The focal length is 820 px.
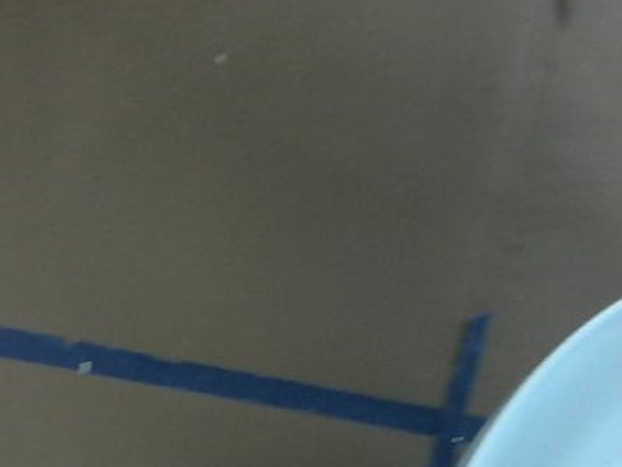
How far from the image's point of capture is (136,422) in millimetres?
266

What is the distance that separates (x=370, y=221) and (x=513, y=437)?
0.127 meters

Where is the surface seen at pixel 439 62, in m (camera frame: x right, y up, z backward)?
(0.045, 0.060, -0.292)

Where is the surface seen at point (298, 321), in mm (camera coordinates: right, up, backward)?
(-4, -30, -277)

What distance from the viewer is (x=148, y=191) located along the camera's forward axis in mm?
273

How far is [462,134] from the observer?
29.1 centimetres

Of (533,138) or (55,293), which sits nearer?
(55,293)

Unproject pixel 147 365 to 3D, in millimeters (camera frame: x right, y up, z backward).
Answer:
(-54, -43, -268)

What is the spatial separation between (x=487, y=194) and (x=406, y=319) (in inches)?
2.10

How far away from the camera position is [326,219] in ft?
0.923

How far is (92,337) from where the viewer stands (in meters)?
0.266

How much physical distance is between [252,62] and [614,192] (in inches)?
5.42

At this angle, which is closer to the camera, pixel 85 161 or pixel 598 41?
pixel 85 161

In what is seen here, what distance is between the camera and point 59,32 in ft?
0.897

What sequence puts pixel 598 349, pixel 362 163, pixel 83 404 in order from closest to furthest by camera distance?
1. pixel 598 349
2. pixel 83 404
3. pixel 362 163

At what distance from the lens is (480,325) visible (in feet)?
0.940

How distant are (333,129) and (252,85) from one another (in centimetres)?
3.1

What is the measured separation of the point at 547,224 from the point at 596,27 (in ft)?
0.244

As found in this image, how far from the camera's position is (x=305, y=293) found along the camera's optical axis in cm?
27.8

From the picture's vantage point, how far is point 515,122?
294mm

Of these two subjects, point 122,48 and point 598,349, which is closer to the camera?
point 598,349

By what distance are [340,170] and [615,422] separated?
13.7cm

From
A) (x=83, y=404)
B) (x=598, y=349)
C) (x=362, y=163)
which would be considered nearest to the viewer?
(x=598, y=349)
